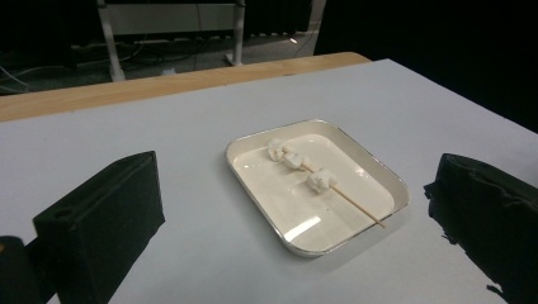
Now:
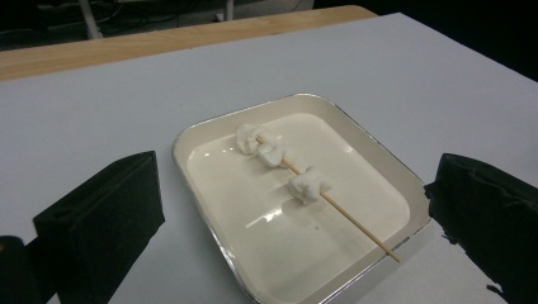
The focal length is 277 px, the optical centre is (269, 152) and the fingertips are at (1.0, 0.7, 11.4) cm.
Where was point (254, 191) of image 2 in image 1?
[282, 186]
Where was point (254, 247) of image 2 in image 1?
[285, 221]
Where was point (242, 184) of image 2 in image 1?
[274, 180]
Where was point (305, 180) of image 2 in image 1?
[319, 175]
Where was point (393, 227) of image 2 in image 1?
[382, 211]
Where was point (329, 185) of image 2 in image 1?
[335, 180]
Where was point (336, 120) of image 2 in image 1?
[339, 139]
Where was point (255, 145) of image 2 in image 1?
[281, 153]
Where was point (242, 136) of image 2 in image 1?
[273, 147]
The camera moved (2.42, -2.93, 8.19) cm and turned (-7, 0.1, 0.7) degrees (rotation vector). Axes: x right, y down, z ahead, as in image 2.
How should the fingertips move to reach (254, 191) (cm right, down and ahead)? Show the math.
Same point in image 1: (282, 186)
Lens distortion: small
Without the rotation = (282, 186) rotated by (7, -0.1, -0.7) degrees = (282, 152)
Disparity in y = 152 - 191 = -39 px
Pixels from centre = 152 - 152 = 0 px
Depth = (focal length * move down - pixels from centre * move ahead) / disparity = (277 * (-2.93) - 0 * 8.19) / (-39) = (-811.61 - 0) / (-39) = -811.61 / (-39) = 20.8 cm
Right of the camera = (x - centre x) * depth / focal length = (254 - 269) * 20.8 / 277 = -1.1 cm
Down from the camera = (y - centre y) * depth / focal length = (191 - 152) * 20.8 / 277 = 2.9 cm
Offset = (right, down, depth) - fingertips = (-1.1, 2.9, 20.8) - (1.0, 0.7, 11.4) = (-2.1, 2.2, 9.4) cm
Between the fingers? no
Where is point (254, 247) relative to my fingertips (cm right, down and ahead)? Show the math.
Same point in image 1: (285, 221)
Lens distortion: small
Without the rotation = (285, 221) rotated by (7, -0.1, -0.7) degrees = (285, 186)
Disparity in y = 186 - 247 = -61 px
Pixels from centre = 186 - 152 = 34 px
Depth = (focal length * move down - pixels from centre * move ahead) / disparity = (277 * (-2.93) - 34 * 8.19) / (-61) = (-811.61 - 278.46) / (-61) = -1090.07 / (-61) = 17.9 cm
Right of the camera = (x - centre x) * depth / focal length = (254 - 269) * 17.9 / 277 = -1.0 cm
Down from the camera = (y - centre y) * depth / focal length = (247 - 152) * 17.9 / 277 = 6.1 cm
Offset = (right, down, depth) - fingertips = (-1.0, 6.1, 17.9) - (1.0, 0.7, 11.4) = (-2.0, 5.4, 6.5) cm
Between the fingers? no
